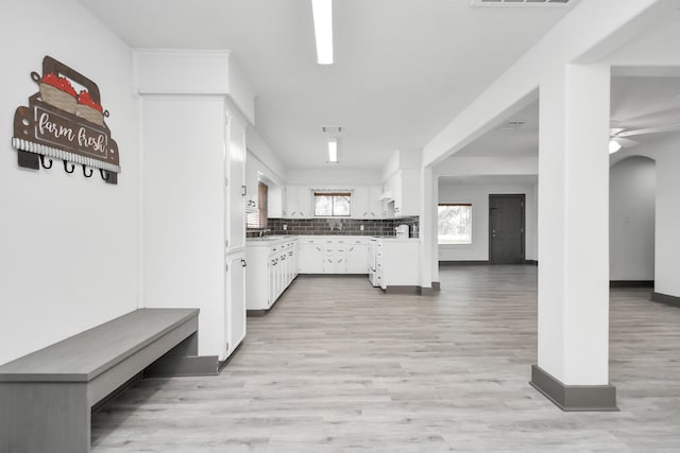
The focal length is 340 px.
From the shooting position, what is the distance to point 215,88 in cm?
275

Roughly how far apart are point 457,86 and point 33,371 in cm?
379

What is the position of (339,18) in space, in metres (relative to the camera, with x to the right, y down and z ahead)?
(0.00, -1.40, 2.27)

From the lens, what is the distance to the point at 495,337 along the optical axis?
372 cm

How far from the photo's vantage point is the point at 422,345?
3477 mm

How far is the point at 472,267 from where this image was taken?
10250mm

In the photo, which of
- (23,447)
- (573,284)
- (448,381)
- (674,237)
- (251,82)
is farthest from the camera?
(674,237)

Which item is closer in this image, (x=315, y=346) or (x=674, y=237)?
(x=315, y=346)

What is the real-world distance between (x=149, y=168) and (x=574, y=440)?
3468 mm

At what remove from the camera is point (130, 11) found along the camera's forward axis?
2.22 metres

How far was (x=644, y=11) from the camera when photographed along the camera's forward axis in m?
1.63

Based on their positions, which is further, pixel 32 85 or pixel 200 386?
pixel 200 386

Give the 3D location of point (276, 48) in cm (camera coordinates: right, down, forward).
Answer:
(-50, -141, 267)

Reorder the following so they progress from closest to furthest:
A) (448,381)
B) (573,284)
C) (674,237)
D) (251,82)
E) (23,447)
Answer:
(23,447) → (573,284) → (448,381) → (251,82) → (674,237)

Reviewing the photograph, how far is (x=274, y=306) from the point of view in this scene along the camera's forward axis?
17.2 feet

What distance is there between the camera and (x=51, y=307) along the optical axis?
1920 mm

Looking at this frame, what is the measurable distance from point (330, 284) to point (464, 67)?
5.13m

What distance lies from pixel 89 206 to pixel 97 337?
2.77 ft

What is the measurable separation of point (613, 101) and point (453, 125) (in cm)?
179

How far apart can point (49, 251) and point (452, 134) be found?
4.33 metres

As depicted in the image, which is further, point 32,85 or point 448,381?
point 448,381

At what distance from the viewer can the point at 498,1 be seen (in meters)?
2.07

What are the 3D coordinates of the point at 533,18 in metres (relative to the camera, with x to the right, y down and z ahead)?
(1.29, -1.39, 2.25)
